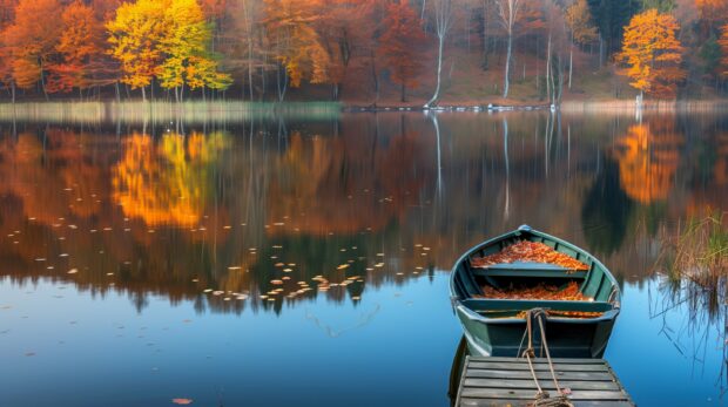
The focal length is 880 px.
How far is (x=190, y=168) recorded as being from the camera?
1092 inches

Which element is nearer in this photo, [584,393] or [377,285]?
[584,393]

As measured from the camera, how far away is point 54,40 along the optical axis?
69562 mm

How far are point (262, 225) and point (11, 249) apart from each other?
4620 millimetres

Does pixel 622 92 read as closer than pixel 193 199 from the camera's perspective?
No

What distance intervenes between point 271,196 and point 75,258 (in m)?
8.00

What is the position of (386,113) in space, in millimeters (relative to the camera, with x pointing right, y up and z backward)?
(1830, 7227, -70312)

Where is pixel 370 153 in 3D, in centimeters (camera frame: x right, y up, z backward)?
(24, 190, -3303)

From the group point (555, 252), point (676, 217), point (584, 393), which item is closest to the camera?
point (584, 393)

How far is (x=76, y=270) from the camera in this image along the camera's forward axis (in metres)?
13.1

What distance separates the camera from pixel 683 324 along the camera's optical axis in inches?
423

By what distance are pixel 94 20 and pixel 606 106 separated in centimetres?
4318

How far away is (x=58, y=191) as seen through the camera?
73.4 ft

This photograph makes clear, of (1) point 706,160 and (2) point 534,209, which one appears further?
(1) point 706,160

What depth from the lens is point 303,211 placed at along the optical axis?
1905cm

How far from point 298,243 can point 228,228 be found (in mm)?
2243

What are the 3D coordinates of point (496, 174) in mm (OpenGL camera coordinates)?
(4024, 894, -26797)

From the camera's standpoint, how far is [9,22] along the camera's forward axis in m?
73.0

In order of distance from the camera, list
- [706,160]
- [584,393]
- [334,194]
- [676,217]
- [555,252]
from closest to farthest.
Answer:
1. [584,393]
2. [555,252]
3. [676,217]
4. [334,194]
5. [706,160]

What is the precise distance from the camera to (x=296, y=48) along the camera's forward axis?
68812 millimetres

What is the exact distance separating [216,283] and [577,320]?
238 inches

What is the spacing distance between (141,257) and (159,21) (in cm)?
5697

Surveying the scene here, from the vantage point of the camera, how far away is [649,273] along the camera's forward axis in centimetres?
1307
